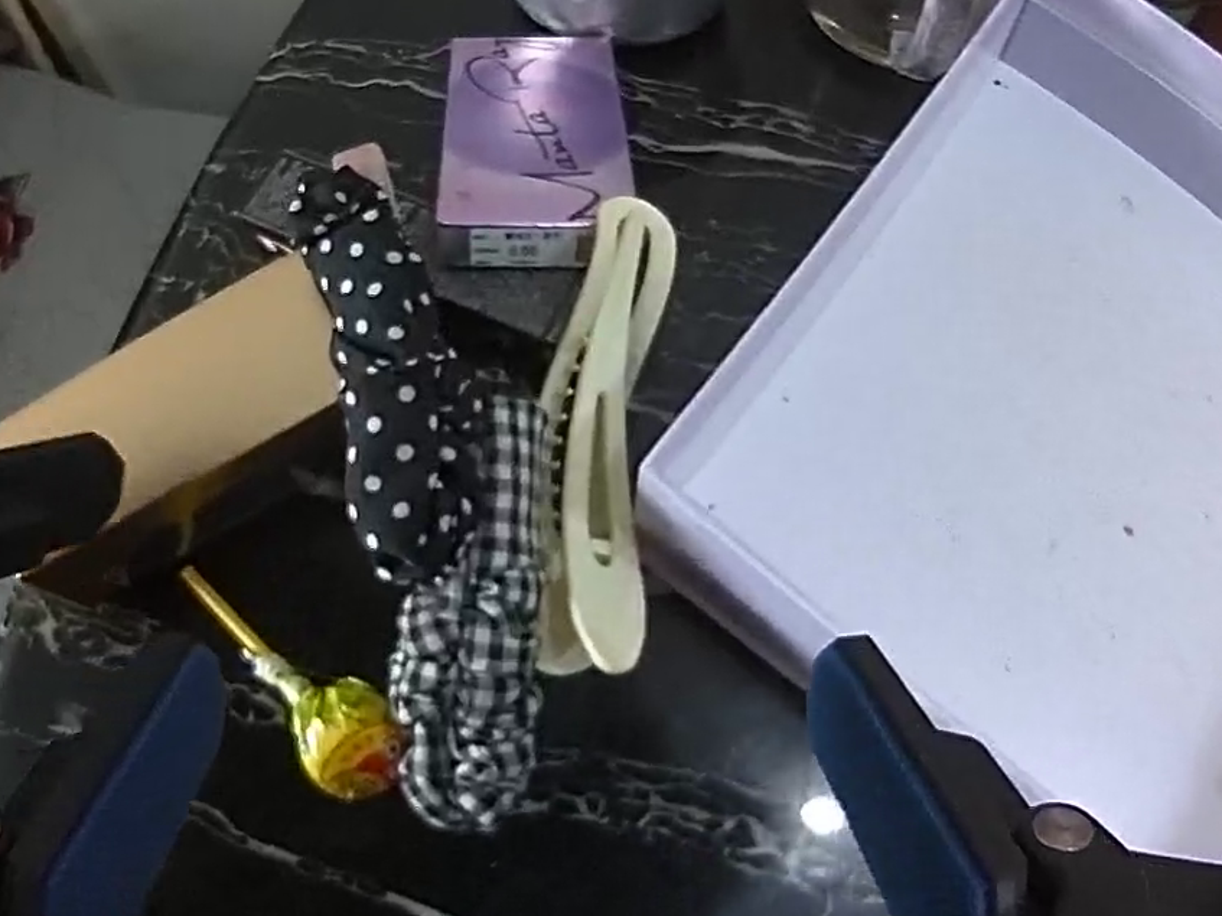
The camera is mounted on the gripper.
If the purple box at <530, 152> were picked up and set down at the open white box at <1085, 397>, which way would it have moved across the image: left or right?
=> Right
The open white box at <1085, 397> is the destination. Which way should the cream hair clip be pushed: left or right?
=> Right
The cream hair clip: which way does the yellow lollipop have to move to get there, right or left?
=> Right
